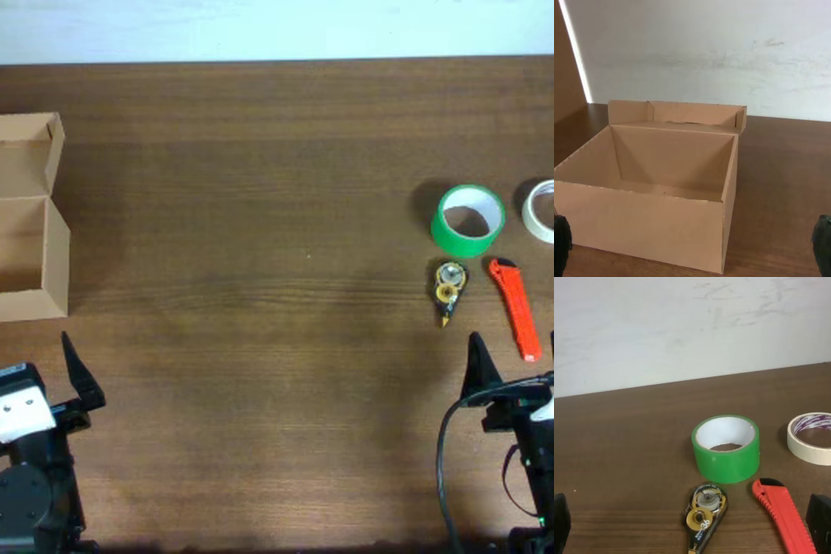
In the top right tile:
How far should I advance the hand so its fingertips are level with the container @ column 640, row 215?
11.9 centimeters
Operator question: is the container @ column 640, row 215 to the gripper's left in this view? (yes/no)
Yes
